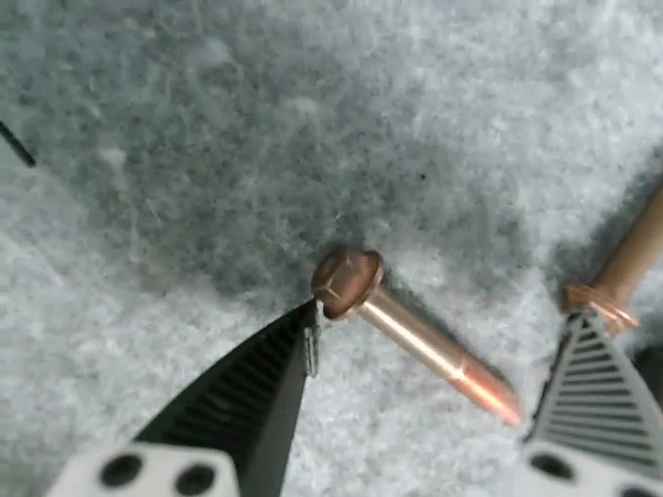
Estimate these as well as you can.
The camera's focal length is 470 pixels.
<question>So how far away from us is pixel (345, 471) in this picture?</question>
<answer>The depth is 13.5 cm.</answer>
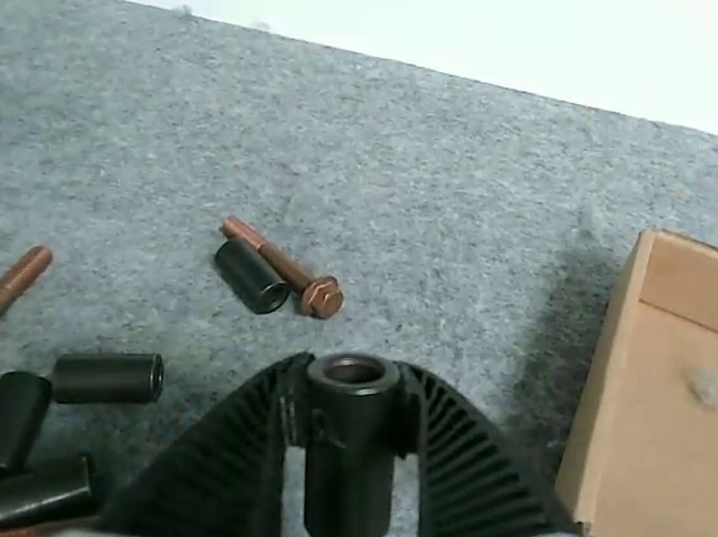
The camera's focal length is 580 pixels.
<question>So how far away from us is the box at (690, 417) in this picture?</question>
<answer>The depth is 23.3 cm.</answer>
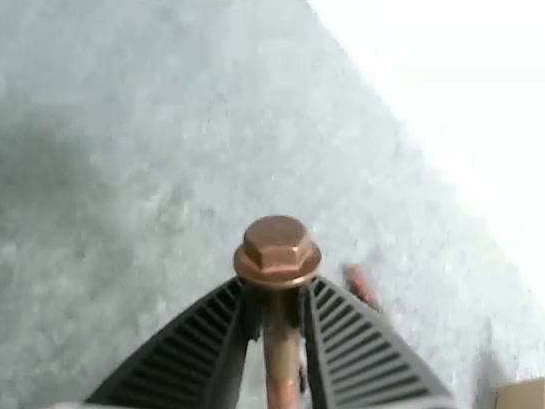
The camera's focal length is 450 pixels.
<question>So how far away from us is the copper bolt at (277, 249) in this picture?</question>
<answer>The depth is 10.9 cm.</answer>
